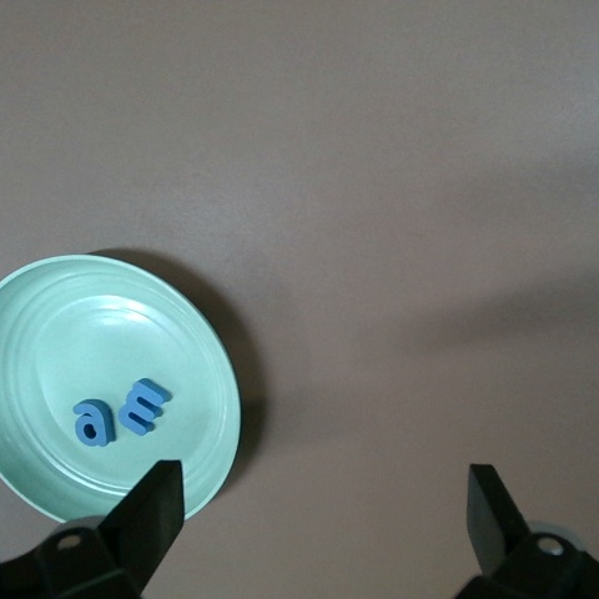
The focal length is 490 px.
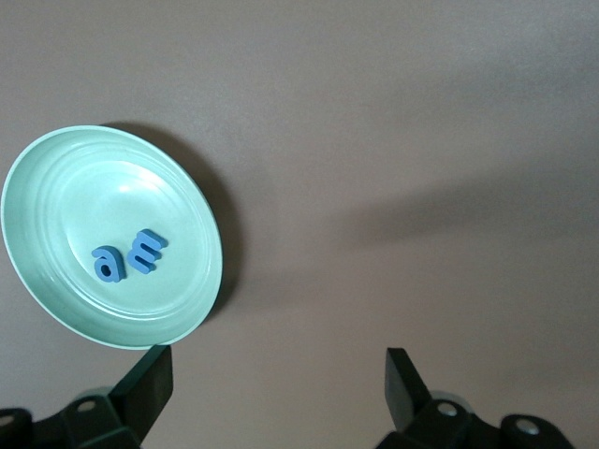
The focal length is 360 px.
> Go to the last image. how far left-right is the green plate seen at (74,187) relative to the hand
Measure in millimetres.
189 to the left
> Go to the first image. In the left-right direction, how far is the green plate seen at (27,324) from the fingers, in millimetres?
221 to the left
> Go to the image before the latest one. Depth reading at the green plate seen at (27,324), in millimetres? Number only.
336
